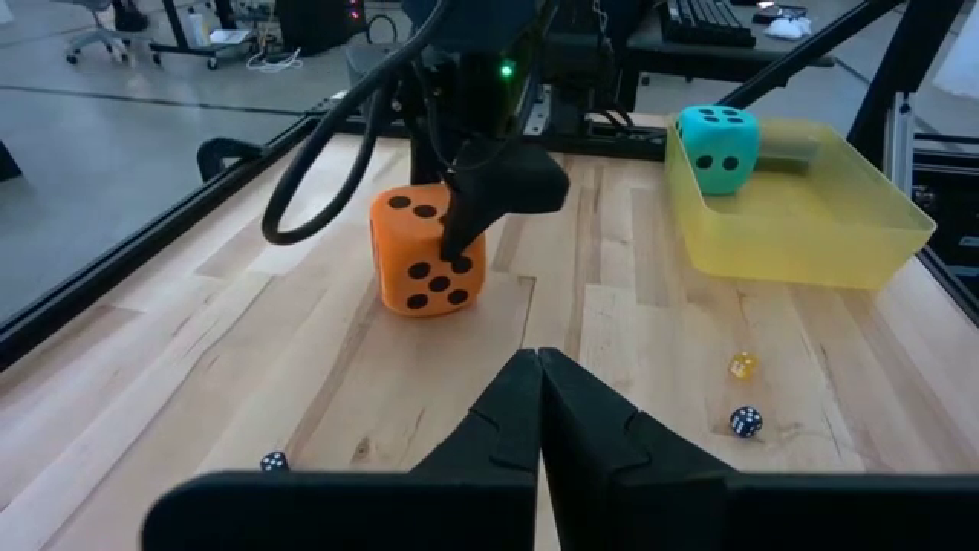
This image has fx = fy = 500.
**Suppose wrapping paper unrolled sideways across the frame reached the teal die seen at x=719, y=130 first and the orange-red die seen at x=430, y=285 second. Which edge, left or right, did it start at?**
Right

**Would denying that the teal die seen at x=719, y=130 is to the right of the orange-red die seen at x=430, y=285 be a mistake?**
Yes

**Reading the image from its top edge downward, does the orange-red die seen at x=430, y=285 come after the teal die seen at x=719, y=130?**
Yes

